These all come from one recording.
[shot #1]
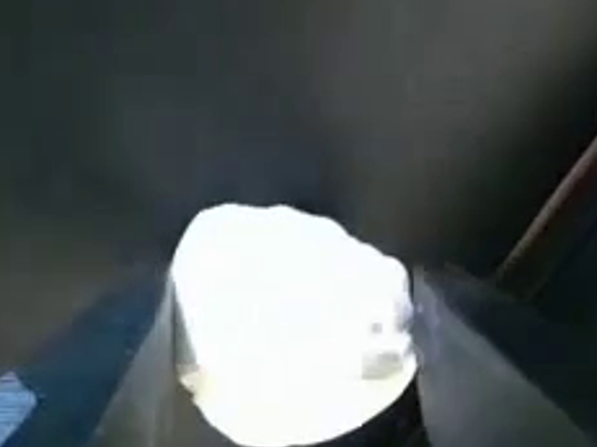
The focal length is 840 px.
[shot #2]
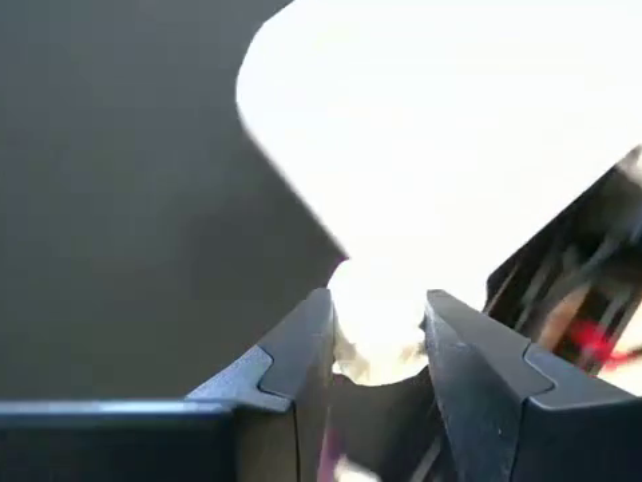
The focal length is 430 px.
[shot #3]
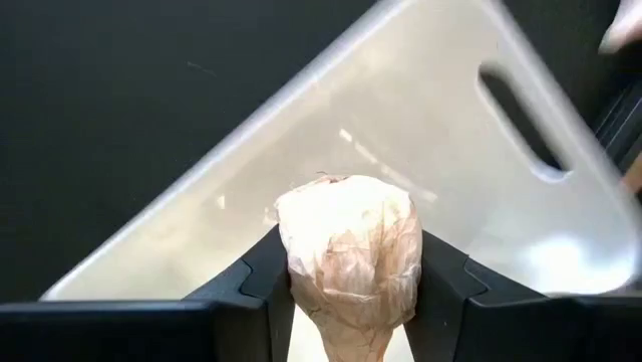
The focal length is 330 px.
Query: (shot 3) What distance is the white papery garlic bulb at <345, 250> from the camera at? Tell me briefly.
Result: Looks like 7.5 cm.
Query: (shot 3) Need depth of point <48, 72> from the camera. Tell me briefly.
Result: 18.7 cm.
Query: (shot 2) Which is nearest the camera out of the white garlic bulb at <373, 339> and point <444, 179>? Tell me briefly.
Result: Going with the white garlic bulb at <373, 339>.
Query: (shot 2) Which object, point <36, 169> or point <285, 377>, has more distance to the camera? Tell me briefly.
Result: Probably point <36, 169>.
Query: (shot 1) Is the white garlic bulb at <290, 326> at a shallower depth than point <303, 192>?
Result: Yes
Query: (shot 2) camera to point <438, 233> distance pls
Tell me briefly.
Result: It's roughly 21.1 cm from the lens.
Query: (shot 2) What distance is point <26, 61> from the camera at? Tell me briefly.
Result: Estimated at 22.7 cm.
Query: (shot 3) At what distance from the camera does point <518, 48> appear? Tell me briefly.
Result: 18.9 cm, roughly.
